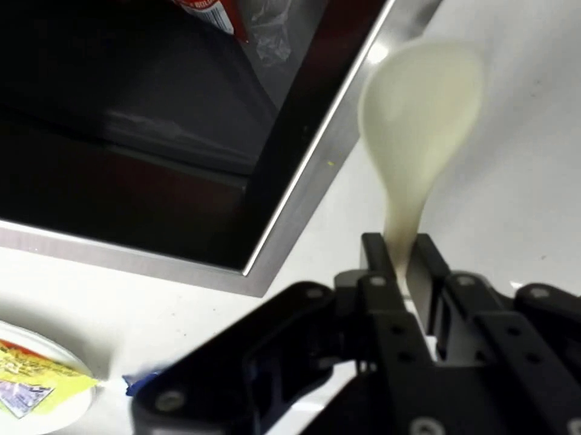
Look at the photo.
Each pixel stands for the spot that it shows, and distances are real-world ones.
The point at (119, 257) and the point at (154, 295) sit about 37 mm from each other.
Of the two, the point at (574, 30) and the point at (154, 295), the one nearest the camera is the point at (574, 30).
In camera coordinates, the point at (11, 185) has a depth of 227 mm.
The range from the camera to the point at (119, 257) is 237 mm.
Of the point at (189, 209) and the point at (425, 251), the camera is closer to the point at (425, 251).
